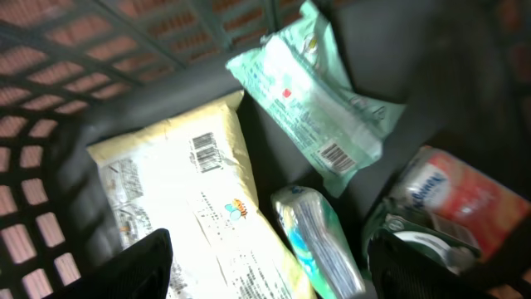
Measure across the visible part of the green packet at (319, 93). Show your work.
Actual span ≈ 11.0 cm
Edge pixels: (272, 35), (375, 160)
Span in the image = sqrt((375 - 272)^2 + (160 - 35)^2) = 162 px
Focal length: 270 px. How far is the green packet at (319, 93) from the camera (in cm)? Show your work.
Depth = focal length * actual span / span in the image = 270 * 11.0 / 162 = 18.3 cm
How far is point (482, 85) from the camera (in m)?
0.195
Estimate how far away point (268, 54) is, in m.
0.181
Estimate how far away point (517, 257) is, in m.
0.199
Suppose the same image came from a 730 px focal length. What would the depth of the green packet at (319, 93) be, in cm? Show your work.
Depth = focal length * actual span / span in the image = 730 * 11.0 / 162 = 49.6 cm
